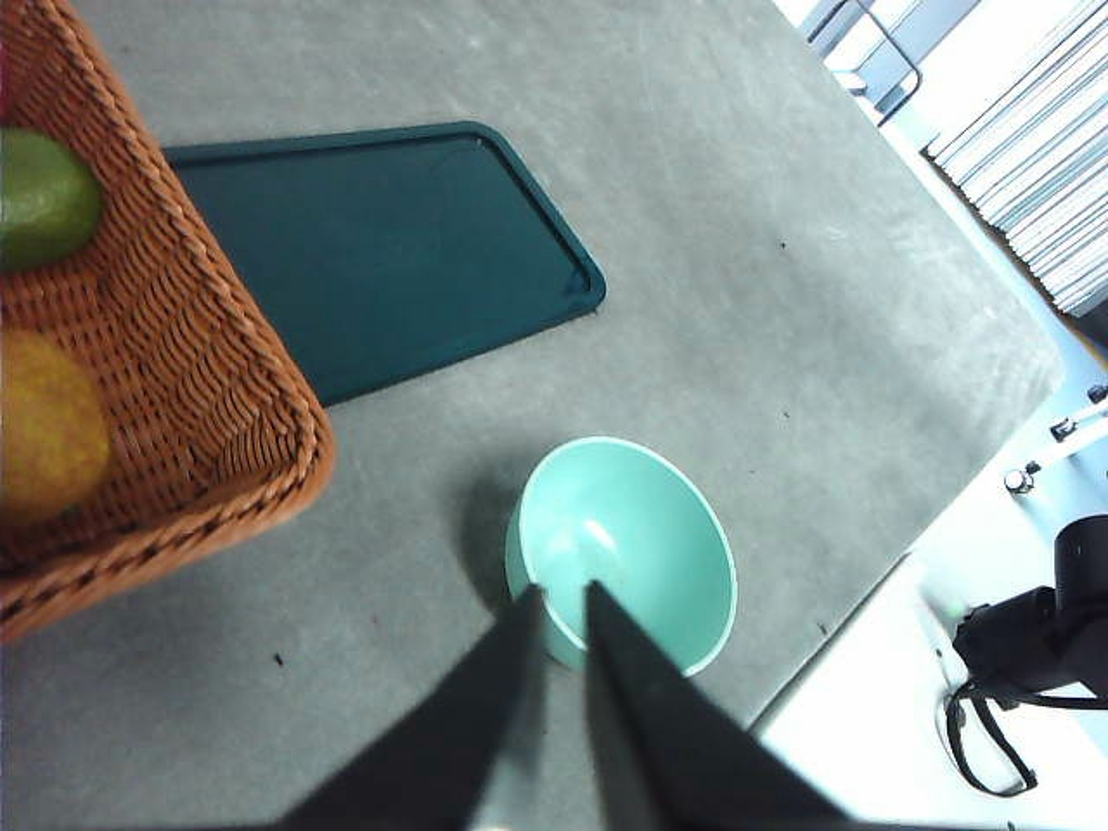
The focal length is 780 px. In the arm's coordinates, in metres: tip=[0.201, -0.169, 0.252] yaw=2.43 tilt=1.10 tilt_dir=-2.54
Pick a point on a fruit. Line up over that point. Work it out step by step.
Fruit: pixel (56, 445)
Spot straight below the gripper: below the image
Error right in the image ~ -0.112 m
Error up in the image ~ 0.108 m
Image right, in the arm's axes = (cos(yaw), sin(yaw)) = (cos(2.43), sin(2.43)) = (-0.757, 0.653)
Image up, in the arm's axes = (-sin(yaw), cos(yaw)) = (-0.653, -0.757)
Move = error right * image right + error up * image up = -0.112 * (-0.757, 0.653) + 0.108 * (-0.653, -0.757) = (0.014, -0.155) m
New position = tip + move = (0.201, -0.169) + (0.014, -0.155) = (0.215, -0.324) m
Distance to move = sqrt(0.014**2 + (-0.155)**2) = 0.156 m
Lined up before the move (within 0.02 m)? 0.156 >= 0.02, so no
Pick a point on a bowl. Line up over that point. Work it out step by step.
Bowl: pixel (606, 511)
Spot straight below the gripper: below the image
Error right in the image ~ 0.127 m
Error up in the image ~ 0.171 m
Image right, in the arm's axes = (cos(yaw), sin(yaw)) = (cos(2.43), sin(2.43)) = (-0.757, 0.653)
Image up, in the arm's axes = (-sin(yaw), cos(yaw)) = (-0.653, -0.757)
Move = error right * image right + error up * image up = 0.127 * (-0.757, 0.653) + 0.171 * (-0.653, -0.757) = (-0.208, -0.047) m
New position = tip + move = (0.201, -0.169) + (-0.208, -0.047) = (-0.007, -0.216) m
Distance to move = sqrt((-0.208)**2 + (-0.047)**2) = 0.213 m
Lined up before the move (within 0.02 m)? 0.213 >= 0.02, so no
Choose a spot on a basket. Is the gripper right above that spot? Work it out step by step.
Basket: pixel (220, 431)
Spot straight below the gripper: below the image
Error right in the image ~ -0.065 m
Error up in the image ~ 0.144 m
Image right, in the arm's axes = (cos(yaw), sin(yaw)) = (cos(2.43), sin(2.43)) = (-0.757, 0.653)
Image up, in the arm's axes = (-sin(yaw), cos(yaw)) = (-0.653, -0.757)
Move = error right * image right + error up * image up = -0.065 * (-0.757, 0.653) + 0.144 * (-0.653, -0.757) = (-0.045, -0.151) m
New position = tip + move = (0.201, -0.169) + (-0.045, -0.151) = (0.156, -0.320) m
Distance to move = sqrt((-0.045)**2 + (-0.151)**2) = 0.158 m
Lined up (within 0.02 m)? 0.158 >= 0.02, so no
